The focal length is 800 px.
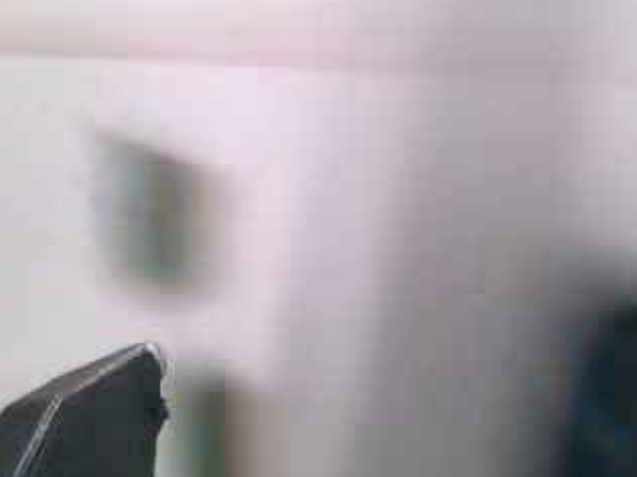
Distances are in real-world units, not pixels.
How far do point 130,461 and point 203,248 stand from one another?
150 millimetres

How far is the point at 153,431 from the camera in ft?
0.335

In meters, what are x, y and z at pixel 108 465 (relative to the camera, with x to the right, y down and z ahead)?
(-0.023, 0.025, 0.088)

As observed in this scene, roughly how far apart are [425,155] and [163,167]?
82 millimetres

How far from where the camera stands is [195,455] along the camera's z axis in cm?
21.6

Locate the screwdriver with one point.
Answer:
(597,463)

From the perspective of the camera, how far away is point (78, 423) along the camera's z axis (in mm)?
83

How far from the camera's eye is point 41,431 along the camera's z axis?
0.078 metres

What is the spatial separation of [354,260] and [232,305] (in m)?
0.037

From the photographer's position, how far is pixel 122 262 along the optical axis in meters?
0.245

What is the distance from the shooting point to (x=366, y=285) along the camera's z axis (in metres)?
0.226

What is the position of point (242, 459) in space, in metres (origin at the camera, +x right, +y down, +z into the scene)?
(-0.020, 0.059, 0.213)

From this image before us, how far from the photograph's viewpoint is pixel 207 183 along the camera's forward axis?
0.249m

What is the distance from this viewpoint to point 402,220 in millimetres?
232

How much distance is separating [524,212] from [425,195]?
0.029m
